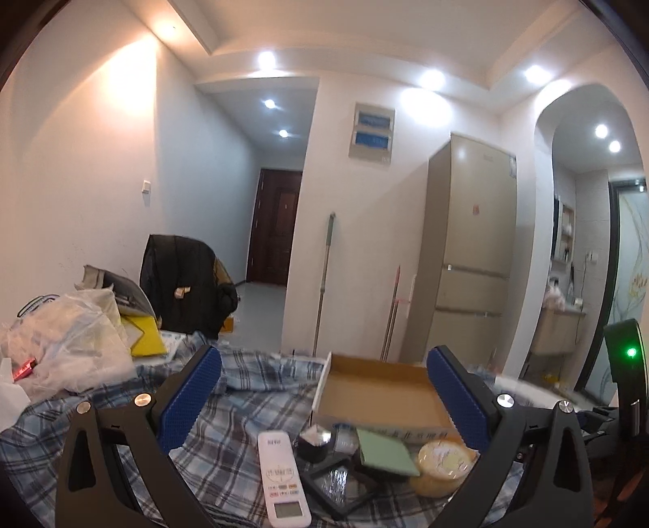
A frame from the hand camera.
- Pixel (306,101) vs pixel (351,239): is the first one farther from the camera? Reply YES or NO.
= YES
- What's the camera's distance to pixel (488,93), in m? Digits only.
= 1.33
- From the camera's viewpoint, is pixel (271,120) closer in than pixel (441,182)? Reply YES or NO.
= NO
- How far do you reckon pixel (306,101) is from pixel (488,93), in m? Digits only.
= 1.80
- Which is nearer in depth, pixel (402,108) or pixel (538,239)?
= pixel (538,239)
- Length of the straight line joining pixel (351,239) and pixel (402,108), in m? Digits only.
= 1.19
